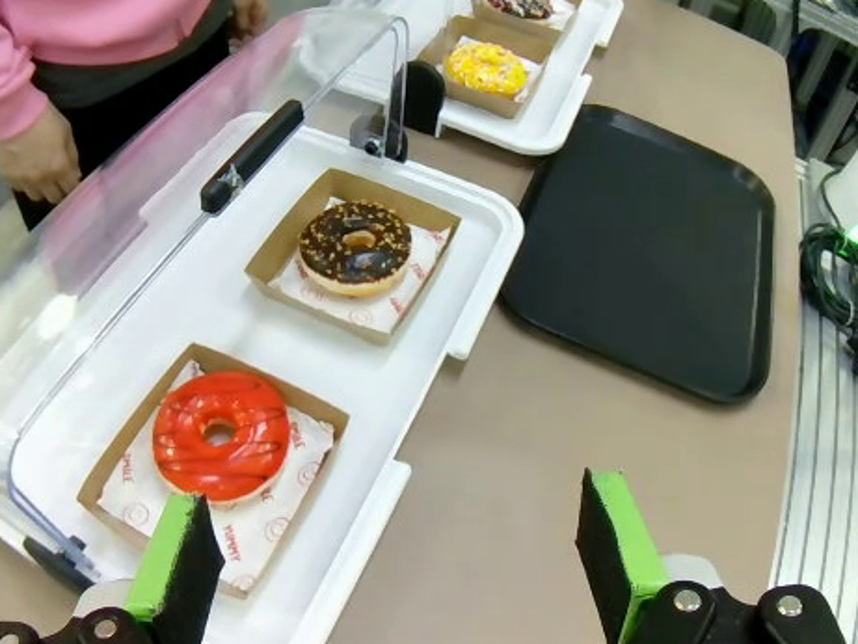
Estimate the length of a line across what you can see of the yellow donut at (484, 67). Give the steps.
Actual size ≈ 9.0 cm
Opposite edges: (448, 58), (526, 75)
Size in the image = √((526 − 448)² + (75 − 58)²) = 80 px
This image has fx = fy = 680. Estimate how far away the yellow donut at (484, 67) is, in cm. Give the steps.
Distance from the camera = focal length × actual size ÷ size in the image = 680 × 9.0 ÷ 80 = 76.5 cm
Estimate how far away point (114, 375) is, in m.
0.48
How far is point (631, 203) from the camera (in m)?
0.65
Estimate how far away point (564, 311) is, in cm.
55.8
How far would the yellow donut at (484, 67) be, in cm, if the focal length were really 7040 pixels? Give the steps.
Distance from the camera = focal length × actual size ÷ size in the image = 7040 × 9.0 ÷ 80 = 792.0 cm
